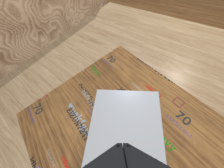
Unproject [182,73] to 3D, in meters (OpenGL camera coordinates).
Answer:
(0.201, 0.030, -0.333)

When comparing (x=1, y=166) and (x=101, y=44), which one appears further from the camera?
(x=101, y=44)

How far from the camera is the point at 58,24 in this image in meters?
0.519

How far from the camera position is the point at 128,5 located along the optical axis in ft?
6.709

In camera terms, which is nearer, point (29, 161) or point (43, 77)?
point (29, 161)

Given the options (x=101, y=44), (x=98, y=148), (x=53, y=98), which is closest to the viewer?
(x=98, y=148)

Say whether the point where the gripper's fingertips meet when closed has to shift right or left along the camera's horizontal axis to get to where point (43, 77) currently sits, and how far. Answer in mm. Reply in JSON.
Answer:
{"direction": "left", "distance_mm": 238}

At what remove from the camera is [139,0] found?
2.104 meters

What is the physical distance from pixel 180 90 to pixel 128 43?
0.791 ft

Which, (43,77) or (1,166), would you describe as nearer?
(1,166)

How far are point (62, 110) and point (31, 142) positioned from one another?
98mm

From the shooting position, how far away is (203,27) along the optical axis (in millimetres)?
426

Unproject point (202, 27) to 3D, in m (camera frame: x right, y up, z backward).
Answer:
(0.328, 0.204, -0.427)

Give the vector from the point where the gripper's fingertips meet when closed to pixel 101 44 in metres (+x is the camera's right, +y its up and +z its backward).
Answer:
(-0.050, 0.213, -0.327)

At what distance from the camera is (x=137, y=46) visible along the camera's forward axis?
41.8 cm

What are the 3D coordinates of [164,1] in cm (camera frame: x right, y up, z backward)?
(88.9, 139.8, -197.6)

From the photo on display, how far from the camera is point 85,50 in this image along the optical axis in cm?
44.0

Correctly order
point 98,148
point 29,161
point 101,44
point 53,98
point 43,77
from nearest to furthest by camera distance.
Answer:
point 98,148, point 29,161, point 53,98, point 43,77, point 101,44

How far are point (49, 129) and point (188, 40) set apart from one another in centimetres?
50.7

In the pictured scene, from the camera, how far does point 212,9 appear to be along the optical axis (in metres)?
1.675

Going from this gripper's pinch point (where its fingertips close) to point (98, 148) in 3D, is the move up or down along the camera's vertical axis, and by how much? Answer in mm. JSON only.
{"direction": "down", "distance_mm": 43}

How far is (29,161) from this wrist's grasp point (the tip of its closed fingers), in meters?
0.263

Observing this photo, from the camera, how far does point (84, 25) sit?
1.751 feet

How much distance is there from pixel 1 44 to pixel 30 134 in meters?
0.333

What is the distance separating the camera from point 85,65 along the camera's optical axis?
399 millimetres

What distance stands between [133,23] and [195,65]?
297 millimetres

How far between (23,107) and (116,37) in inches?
15.33
